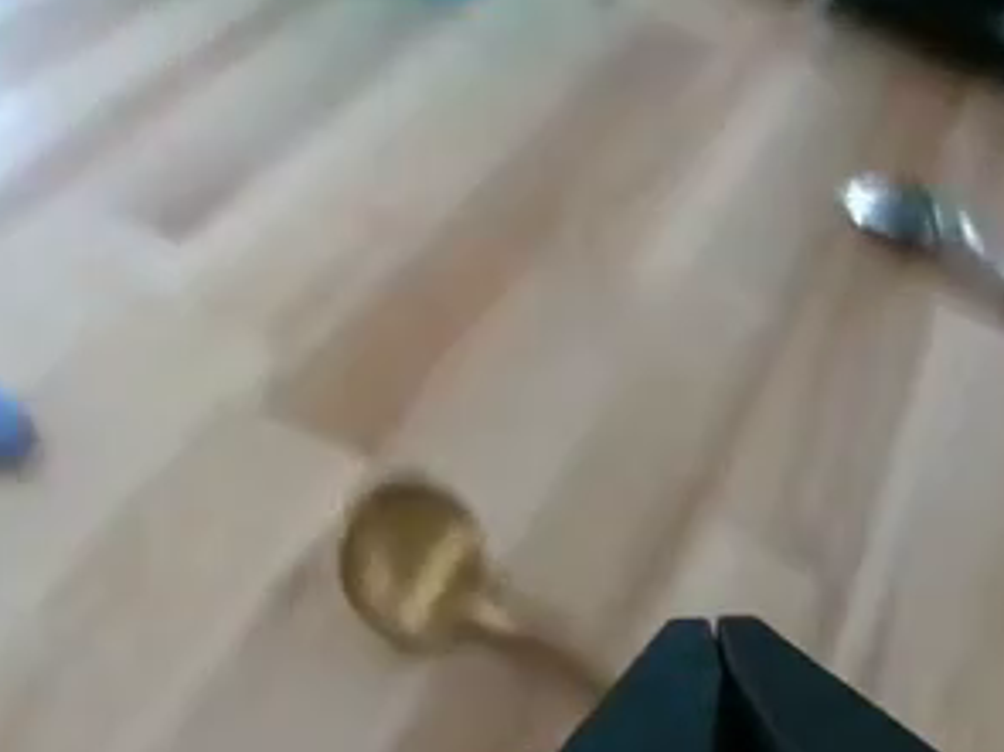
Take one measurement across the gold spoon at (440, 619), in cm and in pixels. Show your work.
Real size ≈ 3.0 cm
Opposite edges: (403, 649), (497, 576)
Size in pixels = √((497 − 403)² + (649 − 576)²) = 119 px
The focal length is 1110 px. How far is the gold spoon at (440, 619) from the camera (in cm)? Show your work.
Depth = focal length × real size / size in pixels = 1110 × 3.0 / 119 = 28.0 cm
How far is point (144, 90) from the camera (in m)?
0.38
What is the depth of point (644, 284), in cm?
37.1
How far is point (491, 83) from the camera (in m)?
0.43
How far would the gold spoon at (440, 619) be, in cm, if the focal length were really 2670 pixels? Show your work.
Depth = focal length × real size / size in pixels = 2670 × 3.0 / 119 = 67.3 cm
